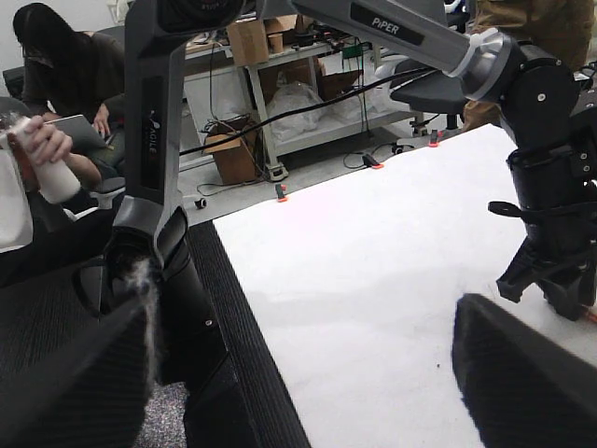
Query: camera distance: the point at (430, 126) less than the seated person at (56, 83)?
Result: no
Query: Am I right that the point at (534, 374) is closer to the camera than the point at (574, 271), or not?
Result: yes
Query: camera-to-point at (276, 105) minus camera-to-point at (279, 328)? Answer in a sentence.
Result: From the camera, the point at (276, 105) is more distant than the point at (279, 328) by 252 cm.
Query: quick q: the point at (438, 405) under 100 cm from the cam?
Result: yes
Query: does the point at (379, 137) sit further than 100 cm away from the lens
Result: yes
